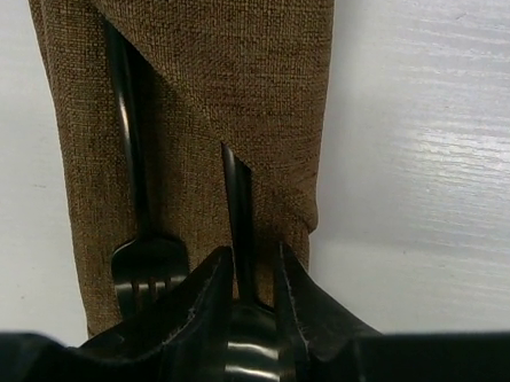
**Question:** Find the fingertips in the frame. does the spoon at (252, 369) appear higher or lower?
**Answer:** The spoon at (252, 369) is lower in the frame.

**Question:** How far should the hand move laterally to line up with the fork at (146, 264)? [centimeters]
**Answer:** Something like 3.8 cm to the left.

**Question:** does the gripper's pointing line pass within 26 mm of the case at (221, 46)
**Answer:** No.

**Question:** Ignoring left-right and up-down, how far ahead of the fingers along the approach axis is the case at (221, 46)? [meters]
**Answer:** The case at (221, 46) is 0.023 m ahead.

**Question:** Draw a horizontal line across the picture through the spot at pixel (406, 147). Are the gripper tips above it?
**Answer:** No.

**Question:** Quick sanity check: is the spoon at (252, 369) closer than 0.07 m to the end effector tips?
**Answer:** Yes.

